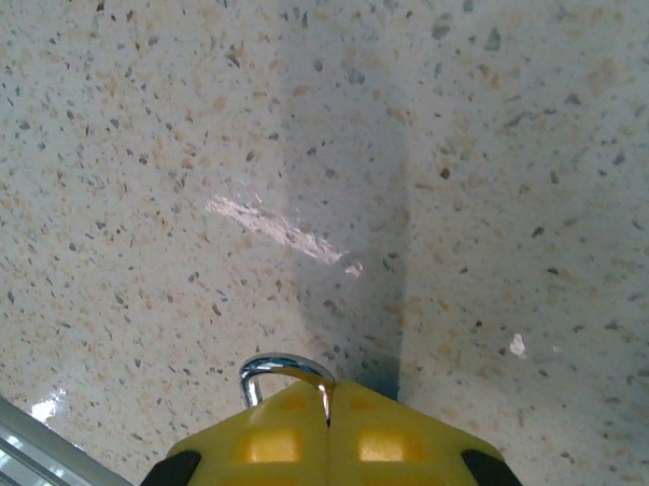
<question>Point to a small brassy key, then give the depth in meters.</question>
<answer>There isn't a small brassy key in this view.</answer>
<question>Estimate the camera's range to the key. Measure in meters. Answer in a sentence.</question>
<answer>I don't see any key in this image.</answer>
